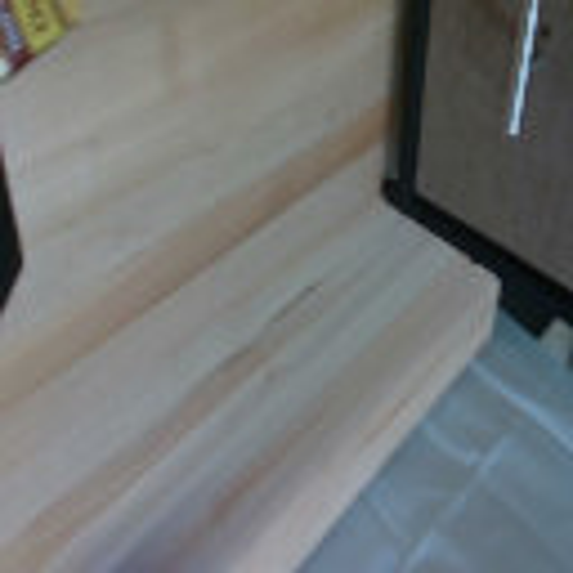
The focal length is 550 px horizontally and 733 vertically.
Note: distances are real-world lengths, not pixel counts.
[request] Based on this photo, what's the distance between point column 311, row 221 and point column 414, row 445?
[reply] 417 mm.
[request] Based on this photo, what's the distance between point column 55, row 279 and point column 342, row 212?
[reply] 283 mm.
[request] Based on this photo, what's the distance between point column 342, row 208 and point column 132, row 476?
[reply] 272 mm.
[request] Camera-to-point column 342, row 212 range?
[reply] 557 mm.
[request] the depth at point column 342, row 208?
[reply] 555 mm.
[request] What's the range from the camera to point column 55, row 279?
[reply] 379 mm.
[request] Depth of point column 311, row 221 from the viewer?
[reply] 528 mm.
